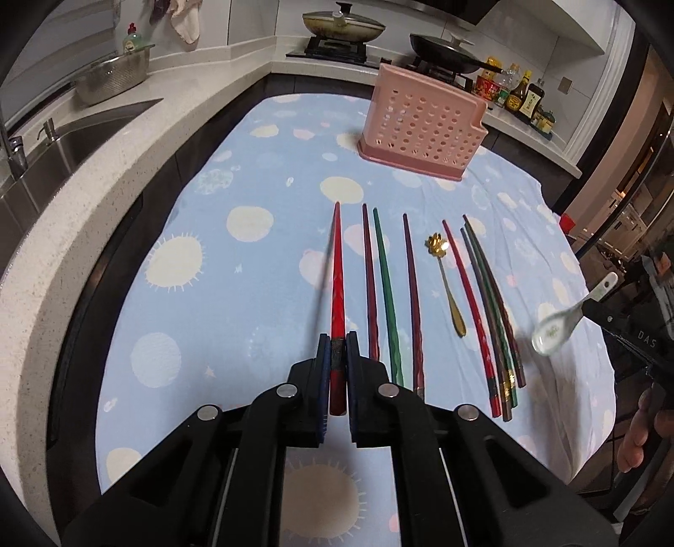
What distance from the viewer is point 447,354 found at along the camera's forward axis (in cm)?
20.6

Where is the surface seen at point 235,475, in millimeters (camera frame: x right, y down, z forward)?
(-22, 43, 40)

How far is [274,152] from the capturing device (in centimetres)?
32.7

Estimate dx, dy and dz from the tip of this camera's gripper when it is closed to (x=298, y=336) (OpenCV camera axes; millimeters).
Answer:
(-30, 14, 64)

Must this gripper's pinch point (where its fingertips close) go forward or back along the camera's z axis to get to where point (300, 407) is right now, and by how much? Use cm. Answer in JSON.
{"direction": "back", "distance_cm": 6.1}

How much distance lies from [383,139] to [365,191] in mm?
98

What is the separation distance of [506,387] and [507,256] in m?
0.186

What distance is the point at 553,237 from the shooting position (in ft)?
1.227

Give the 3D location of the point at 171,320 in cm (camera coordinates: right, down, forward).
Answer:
(-13.7, 3.9, 18.0)

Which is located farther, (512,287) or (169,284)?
(512,287)

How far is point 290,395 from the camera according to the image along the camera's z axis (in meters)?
0.071

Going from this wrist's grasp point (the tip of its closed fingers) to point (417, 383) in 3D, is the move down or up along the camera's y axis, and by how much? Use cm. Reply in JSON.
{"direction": "down", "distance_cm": 5.2}

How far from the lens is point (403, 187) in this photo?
334 millimetres

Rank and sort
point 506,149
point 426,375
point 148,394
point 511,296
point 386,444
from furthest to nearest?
1. point 506,149
2. point 511,296
3. point 426,375
4. point 148,394
5. point 386,444

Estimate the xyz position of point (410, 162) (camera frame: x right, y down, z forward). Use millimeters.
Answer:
(112, -170, 362)

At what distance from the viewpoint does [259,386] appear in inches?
6.57

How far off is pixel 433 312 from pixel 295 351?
13.0cm

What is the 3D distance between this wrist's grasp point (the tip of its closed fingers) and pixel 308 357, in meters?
0.067

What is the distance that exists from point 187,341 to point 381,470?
175 millimetres

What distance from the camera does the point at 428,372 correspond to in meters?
0.194

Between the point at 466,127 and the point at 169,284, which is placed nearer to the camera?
the point at 169,284

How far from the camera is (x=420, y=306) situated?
229 mm

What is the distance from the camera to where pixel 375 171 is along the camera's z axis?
34.3 cm

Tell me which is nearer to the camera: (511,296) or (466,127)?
(511,296)

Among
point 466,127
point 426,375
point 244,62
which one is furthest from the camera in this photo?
point 244,62

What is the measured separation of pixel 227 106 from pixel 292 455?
54.3 cm

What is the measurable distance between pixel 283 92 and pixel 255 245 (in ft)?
2.206
